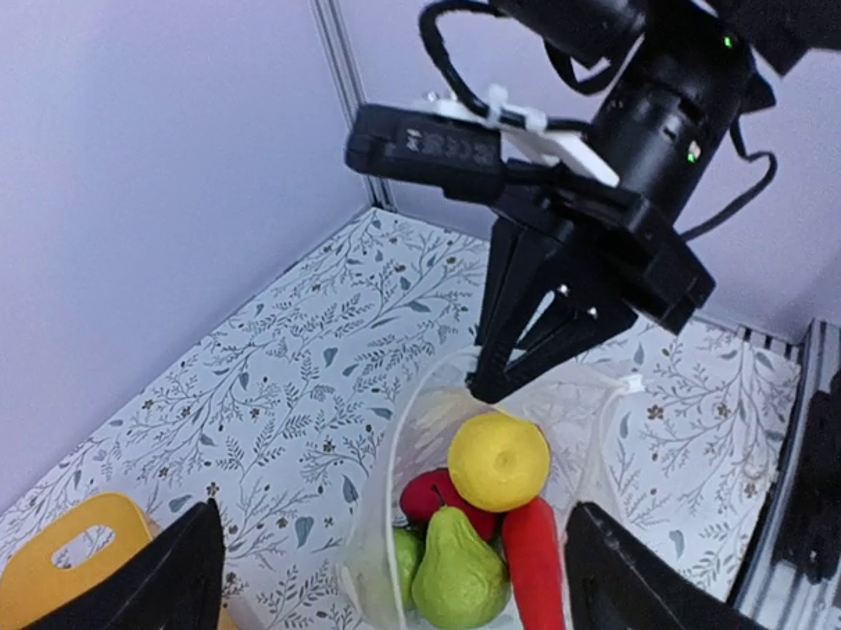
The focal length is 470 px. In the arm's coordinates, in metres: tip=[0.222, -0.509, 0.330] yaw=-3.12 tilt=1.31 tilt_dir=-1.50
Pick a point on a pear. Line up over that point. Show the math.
Pear: at (460, 584)
Spot straight below the gripper: below the picture
Gap right in the picture ≈ 0.002 m
Gap up in the picture ≈ 0.041 m
Picture right, in the arm's axes = (cos(yaw), sin(yaw)) = (cos(-3.12), sin(-3.12)) = (-1.000, -0.022)
Picture up, in the arm's axes = (-sin(yaw), cos(yaw)) = (0.022, -1.000)
Move = gap right * picture right + gap up * picture up = 0.002 * (-1.000, -0.022) + 0.041 * (0.022, -1.000) = (-0.001, -0.041) m
Target = tip + move = (0.222, -0.509) + (-0.001, -0.041) = (0.221, -0.550) m
Distance to move = sqrt((-0.001)^2 + (-0.041)^2) = 0.041 m
Lined up before moving (within 0.02 m)? 0.041 >= 0.02, so no
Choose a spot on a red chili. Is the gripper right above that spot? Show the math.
Red chili: at (536, 564)
Spot straight below the gripper: below the picture
Gap right in the picture ≈ 0.052 m
Gap up in the picture ≈ 0.047 m
Picture right, in the arm's axes = (cos(yaw), sin(yaw)) = (cos(-3.12), sin(-3.12)) = (-1.000, -0.022)
Picture up, in the arm's axes = (-sin(yaw), cos(yaw)) = (0.022, -1.000)
Move = gap right * picture right + gap up * picture up = 0.052 * (-1.000, -0.022) + 0.047 * (0.022, -1.000) = (-0.051, -0.048) m
Target = tip + move = (0.222, -0.509) + (-0.051, -0.048) = (0.171, -0.557) m
Distance to move = sqrt((-0.051)^2 + (-0.048)^2) = 0.070 m
Lined up (within 0.02 m)? 0.070 >= 0.02, so no
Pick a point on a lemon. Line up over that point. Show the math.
Lemon: at (498, 460)
Spot straight below the gripper: below the picture
Gap right in the picture ≈ 0.036 m
Gap up in the picture ≈ 0.116 m
Picture right, in the arm's axes = (cos(yaw), sin(yaw)) = (cos(-3.12), sin(-3.12)) = (-1.000, -0.022)
Picture up, in the arm's axes = (-sin(yaw), cos(yaw)) = (0.022, -1.000)
Move = gap right * picture right + gap up * picture up = 0.036 * (-1.000, -0.022) + 0.116 * (0.022, -1.000) = (-0.033, -0.117) m
Target = tip + move = (0.222, -0.509) + (-0.033, -0.117) = (0.189, -0.626) m
Distance to move = sqrt((-0.033)^2 + (-0.117)^2) = 0.122 m
Lined up before moving (within 0.02 m)? 0.122 >= 0.02, so no
